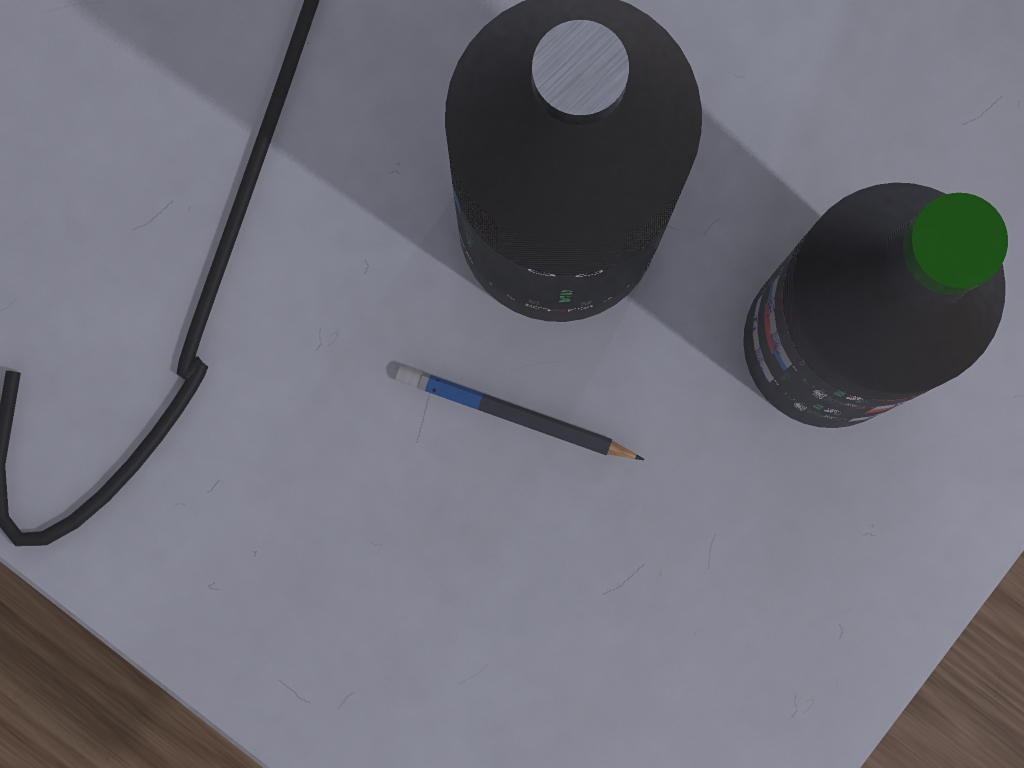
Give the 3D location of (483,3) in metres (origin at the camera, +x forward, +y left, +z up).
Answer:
(1.063, 0.013, 0.168)

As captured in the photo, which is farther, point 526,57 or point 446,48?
point 446,48

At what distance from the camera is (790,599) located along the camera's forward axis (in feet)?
3.413

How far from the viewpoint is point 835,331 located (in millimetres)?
847

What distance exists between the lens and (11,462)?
1.044m

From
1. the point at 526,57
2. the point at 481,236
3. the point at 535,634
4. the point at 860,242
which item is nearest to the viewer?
the point at 526,57

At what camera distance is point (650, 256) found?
0.972m

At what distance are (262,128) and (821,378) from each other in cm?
29.3

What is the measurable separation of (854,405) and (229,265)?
0.290 metres

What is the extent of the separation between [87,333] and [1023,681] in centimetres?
82.2

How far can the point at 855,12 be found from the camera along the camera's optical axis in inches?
41.84

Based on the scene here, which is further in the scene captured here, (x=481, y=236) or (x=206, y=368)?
(x=206, y=368)

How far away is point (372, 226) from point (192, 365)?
9.9cm

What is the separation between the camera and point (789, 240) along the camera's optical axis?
1.054 m

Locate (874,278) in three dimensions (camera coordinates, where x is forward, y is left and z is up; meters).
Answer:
(0.816, -0.123, 0.036)

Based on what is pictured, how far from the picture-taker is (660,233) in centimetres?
91.1

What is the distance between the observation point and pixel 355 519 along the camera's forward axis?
1043 mm
